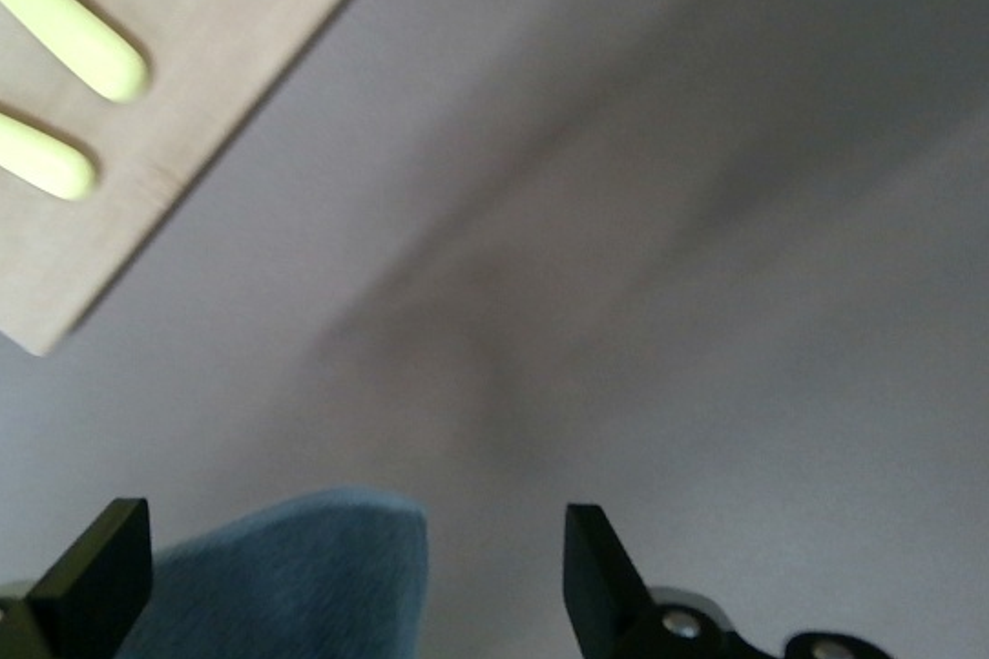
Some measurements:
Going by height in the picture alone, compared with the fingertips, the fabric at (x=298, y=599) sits lower.
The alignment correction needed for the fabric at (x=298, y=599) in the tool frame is 0.016 meters left and 0.024 meters down.
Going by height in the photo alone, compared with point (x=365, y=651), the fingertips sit higher.
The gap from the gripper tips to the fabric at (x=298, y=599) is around 0.029 meters.
